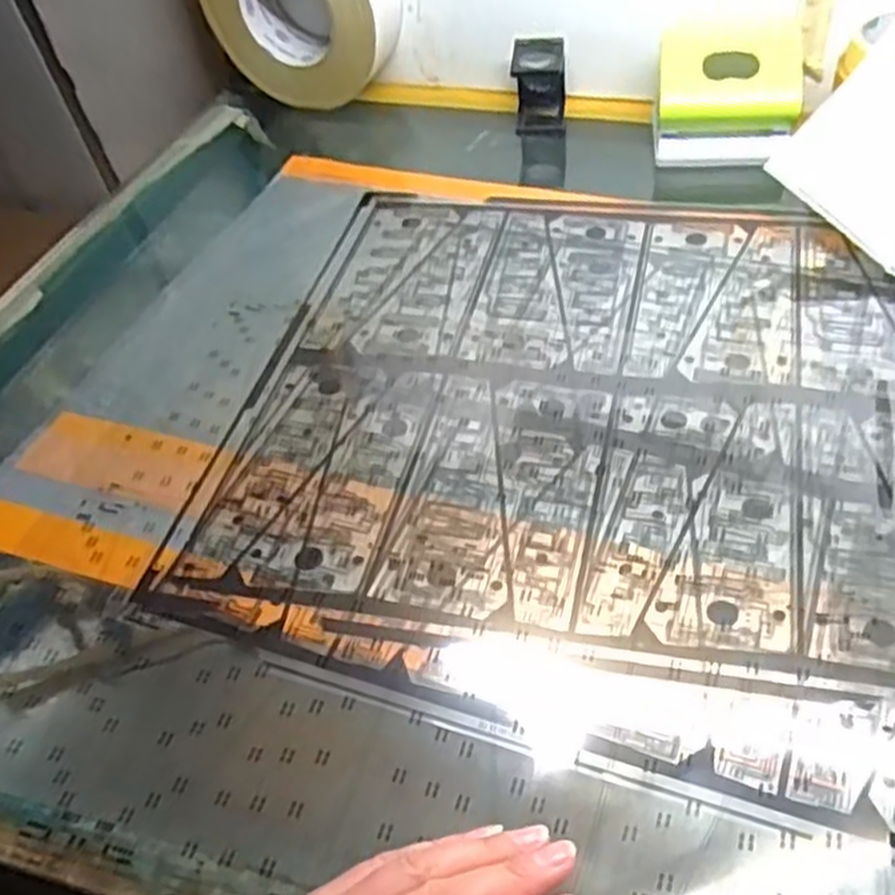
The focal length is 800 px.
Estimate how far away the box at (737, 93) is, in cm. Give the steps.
Edge pixels: (655, 95), (803, 95)
Physical size ≈ 10.7 cm
Size in the image = 803 − 655 = 148 px
Distance = focal length × physical size / size in the image = 800 × 10.7 / 148 = 57.8 cm
